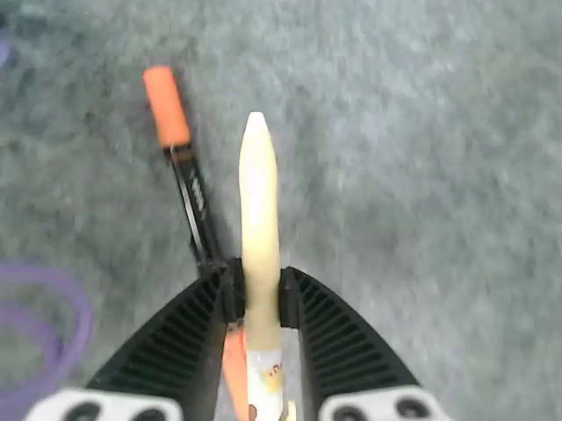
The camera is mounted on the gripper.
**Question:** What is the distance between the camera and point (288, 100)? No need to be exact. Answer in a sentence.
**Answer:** In camera coordinates, point (288, 100) has a depth of 6 inches.

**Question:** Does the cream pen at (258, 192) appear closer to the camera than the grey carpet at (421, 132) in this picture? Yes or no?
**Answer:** Yes.

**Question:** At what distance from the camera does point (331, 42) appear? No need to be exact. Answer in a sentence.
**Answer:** In this image, the depth of point (331, 42) is roughly 5 inches.

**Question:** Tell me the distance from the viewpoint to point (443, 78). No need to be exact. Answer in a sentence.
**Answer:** In this image, the depth of point (443, 78) is roughly 6 inches.

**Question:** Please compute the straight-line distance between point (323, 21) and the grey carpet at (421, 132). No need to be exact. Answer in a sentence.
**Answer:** The vector from point (323, 21) to the grey carpet at (421, 132) has a length of 2 inches.

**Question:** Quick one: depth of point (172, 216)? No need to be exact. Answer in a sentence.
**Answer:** From the viewpoint of this photo, point (172, 216) is 6 inches away.

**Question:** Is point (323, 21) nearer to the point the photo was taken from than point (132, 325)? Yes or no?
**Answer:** Yes.

